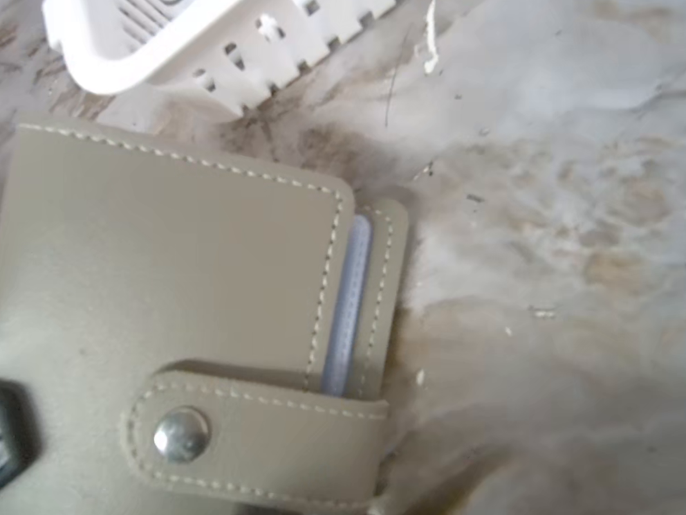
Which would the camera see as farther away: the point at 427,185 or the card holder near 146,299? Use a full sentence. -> Ranking the point at 427,185 and the card holder near 146,299 by depth, the farther comes out as the point at 427,185.
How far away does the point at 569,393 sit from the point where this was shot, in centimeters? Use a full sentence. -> The camera is separated from the point at 569,393 by 9.4 cm.
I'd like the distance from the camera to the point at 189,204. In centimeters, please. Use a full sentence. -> The point at 189,204 sits 8.8 cm from the camera.
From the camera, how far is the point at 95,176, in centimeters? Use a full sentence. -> The point at 95,176 is at a depth of 8.6 cm.
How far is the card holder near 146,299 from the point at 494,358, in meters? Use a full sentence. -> Between the card holder near 146,299 and the point at 494,358, the distance is 0.071 m.
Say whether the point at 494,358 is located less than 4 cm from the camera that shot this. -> No.
